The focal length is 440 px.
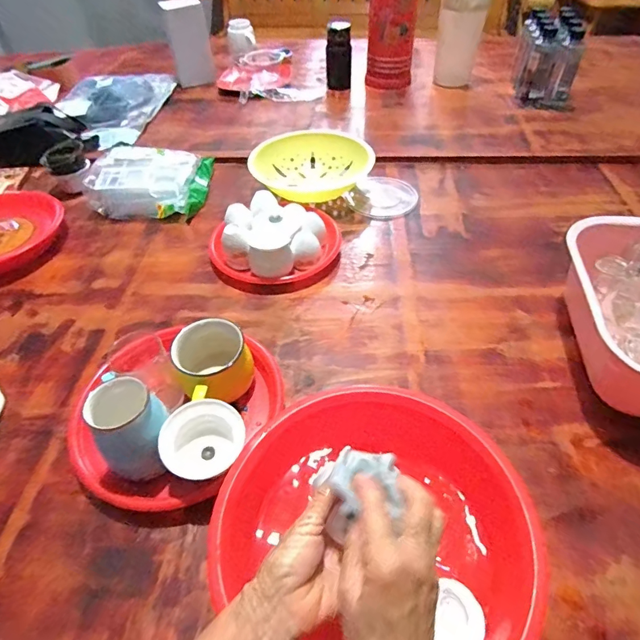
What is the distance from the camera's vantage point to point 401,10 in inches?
44.00

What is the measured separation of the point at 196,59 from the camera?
1.268 metres

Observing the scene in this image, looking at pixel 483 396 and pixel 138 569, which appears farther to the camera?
pixel 483 396

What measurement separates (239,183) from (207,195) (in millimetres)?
84

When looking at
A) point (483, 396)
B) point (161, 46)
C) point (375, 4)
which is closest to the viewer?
point (483, 396)

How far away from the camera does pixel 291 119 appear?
1144mm

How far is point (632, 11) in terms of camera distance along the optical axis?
2.070 metres

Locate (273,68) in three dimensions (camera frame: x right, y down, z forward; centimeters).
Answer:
(-14.1, -76.5, 132.3)

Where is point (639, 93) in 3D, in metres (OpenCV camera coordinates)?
(0.794, -0.564, 1.083)

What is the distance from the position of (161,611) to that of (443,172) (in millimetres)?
901

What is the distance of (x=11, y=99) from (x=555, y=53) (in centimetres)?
135.3

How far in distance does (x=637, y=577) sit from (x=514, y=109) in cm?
108.0

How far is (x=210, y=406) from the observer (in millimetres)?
489

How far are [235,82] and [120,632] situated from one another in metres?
1.334

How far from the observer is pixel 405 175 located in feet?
3.059

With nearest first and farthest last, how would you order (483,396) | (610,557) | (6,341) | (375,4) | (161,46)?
(610,557) < (483,396) < (6,341) < (375,4) < (161,46)

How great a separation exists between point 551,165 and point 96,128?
1060 mm

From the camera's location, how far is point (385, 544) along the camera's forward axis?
0.938 feet

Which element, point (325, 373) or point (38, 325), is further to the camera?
point (38, 325)

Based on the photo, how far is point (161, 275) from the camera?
75.0 cm

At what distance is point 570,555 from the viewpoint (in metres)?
0.435

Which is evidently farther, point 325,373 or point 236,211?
point 236,211

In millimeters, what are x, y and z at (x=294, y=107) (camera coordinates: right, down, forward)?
(-69, -576, 1181)
